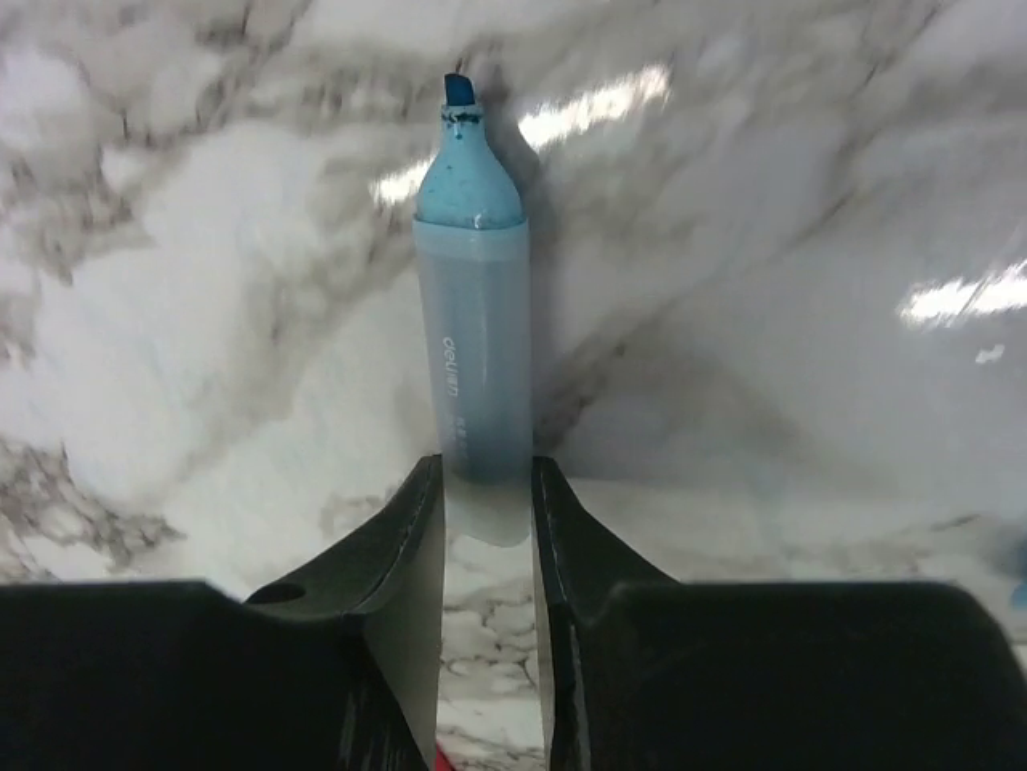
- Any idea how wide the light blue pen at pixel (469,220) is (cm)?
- 2.0cm.
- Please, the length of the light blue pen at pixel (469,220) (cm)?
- 10.0cm.
